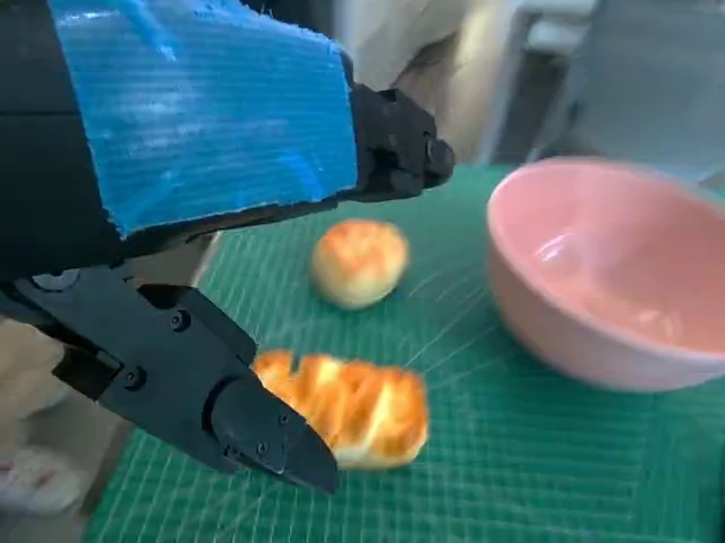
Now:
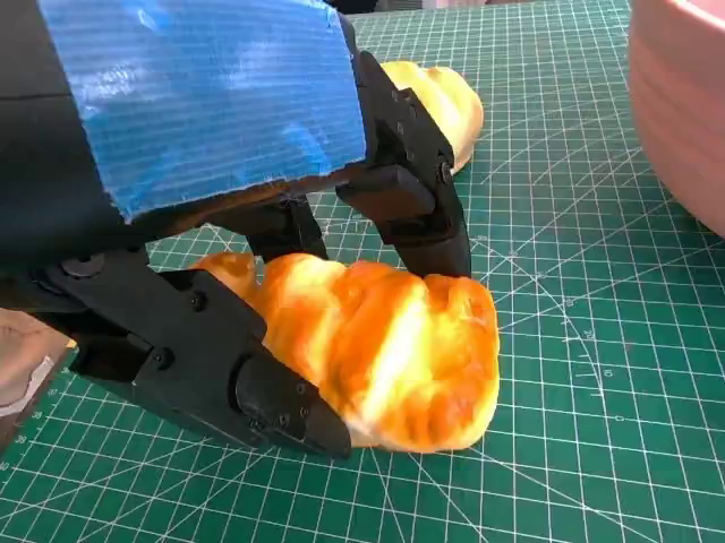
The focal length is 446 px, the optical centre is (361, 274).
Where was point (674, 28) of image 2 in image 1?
[498, 263]
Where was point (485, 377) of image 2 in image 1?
[423, 426]
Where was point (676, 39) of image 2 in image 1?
[499, 267]
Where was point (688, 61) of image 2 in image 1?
[504, 278]
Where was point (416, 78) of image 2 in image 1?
[368, 243]
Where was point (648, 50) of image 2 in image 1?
[489, 262]
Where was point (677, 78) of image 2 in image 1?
[501, 282]
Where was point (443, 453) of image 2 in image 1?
[395, 469]
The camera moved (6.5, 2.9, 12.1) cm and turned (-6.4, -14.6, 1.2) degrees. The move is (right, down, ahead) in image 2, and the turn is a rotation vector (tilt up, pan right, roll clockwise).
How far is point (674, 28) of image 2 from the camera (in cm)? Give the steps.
In image 1: (498, 263)
Lens distortion: small
Corrected for the turn = (498, 263) rotated by (6.4, 14.6, -1.2) degrees = (638, 203)
Parallax in y = 203 - 28 = 175 px
Pixels from centre = 203 - 274 = -71 px
Depth = (focal length × move down - pixels from centre × move ahead) / parallax = (446 × 2.9 - (-71) × 12.1) / 175 = (1293.4 - (-859.1)) / 175 = 2152.5 / 175 = 12.3 cm
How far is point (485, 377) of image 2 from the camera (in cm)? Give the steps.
In image 1: (423, 426)
Lens distortion: small
Corrected for the turn = (423, 426) rotated by (6.4, 14.6, -1.2) degrees = (545, 378)
Parallax in x = 545 - 485 = 60 px
Pixels from centre = 545 - 361 = 184 px
Depth = (focal length × move right - pixels from centre × move ahead) / parallax = (446 × 6.5 - 184 × 12.1) / 60 = (2899 - 2226.4) / 60 = 672.6 / 60 = 11.2 cm
